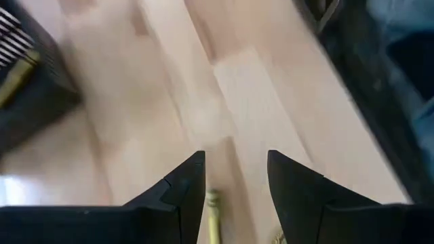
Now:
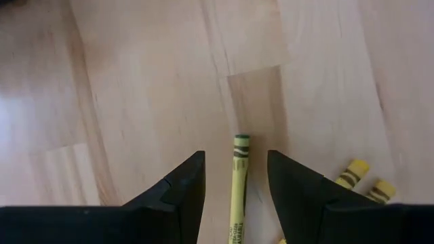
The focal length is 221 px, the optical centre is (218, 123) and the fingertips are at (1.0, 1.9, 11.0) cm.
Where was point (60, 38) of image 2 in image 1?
[85, 141]
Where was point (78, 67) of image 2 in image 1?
[96, 159]
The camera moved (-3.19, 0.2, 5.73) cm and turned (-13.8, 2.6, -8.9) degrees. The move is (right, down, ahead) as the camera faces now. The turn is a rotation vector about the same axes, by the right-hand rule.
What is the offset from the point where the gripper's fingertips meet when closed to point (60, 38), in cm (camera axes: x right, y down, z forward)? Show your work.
Same point in image 1: (85, 141)
Lens distortion: small
With the camera's turn undone = (85, 141) rotated by (13.8, -2.6, 8.9) degrees = (71, 64)
Parallax in y = 64 − 38 = 26 px
Pixels from centre = 64 − 123 = -59 px
Depth = (focal length × move down − pixels from centre × move ahead) ÷ parallax = (221 × 0.2 − (-59) × 5.73) ÷ 26 = (44.2 − (-338.07)) ÷ 26 = 382.27 ÷ 26 = 14.7 cm
Right of the camera ≈ -10.7 cm
Down from the camera ≈ -5.7 cm
Offset = (right, down, depth) − fingertips = (-10.7, -5.7, 14.7) − (1.0, 1.9, 11.0) = (-11.7, -7.6, 3.7) cm
Between the fingers? no
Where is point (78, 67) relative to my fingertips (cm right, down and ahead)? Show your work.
Same point in image 1: (96, 159)
Lens distortion: small, but there's too little parallax to triangulate reliably
Depth by eye ≈ 13.8 cm
Right of the camera ≈ -8.9 cm
Down from the camera ≈ -3.6 cm
Offset = (right, down, depth) − fingertips = (-8.9, -3.6, 13.8) − (1.0, 1.9, 11.0) = (-9.9, -5.5, 2.8) cm
Between the fingers? no
